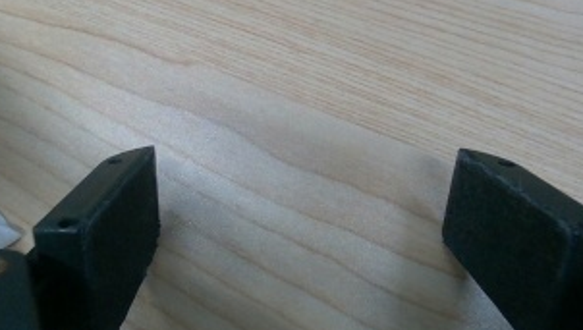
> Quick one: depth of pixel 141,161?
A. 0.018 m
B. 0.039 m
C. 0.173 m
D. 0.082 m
D
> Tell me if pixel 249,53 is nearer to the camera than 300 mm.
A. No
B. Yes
B
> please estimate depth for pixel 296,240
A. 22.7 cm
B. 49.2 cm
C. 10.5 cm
C
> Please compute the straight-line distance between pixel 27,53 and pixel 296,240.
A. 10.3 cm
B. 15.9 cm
A
